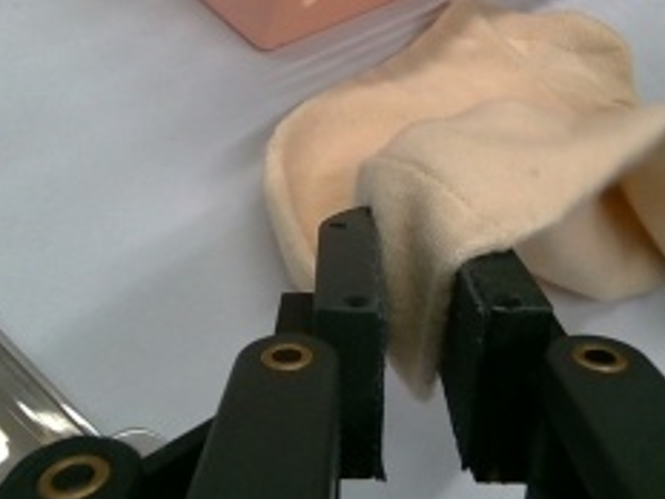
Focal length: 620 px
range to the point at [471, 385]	8.0 cm.
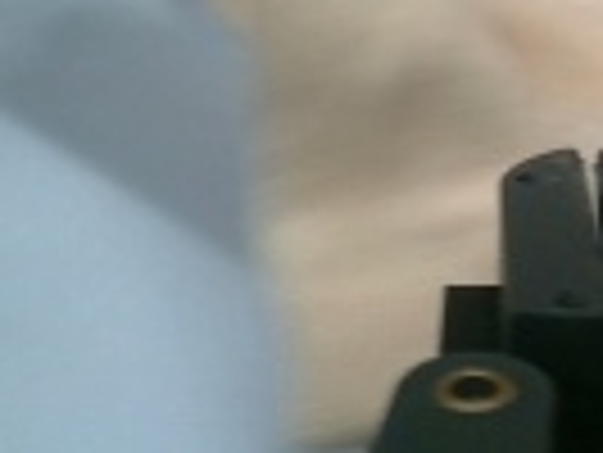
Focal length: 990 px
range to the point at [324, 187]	13.0 cm.
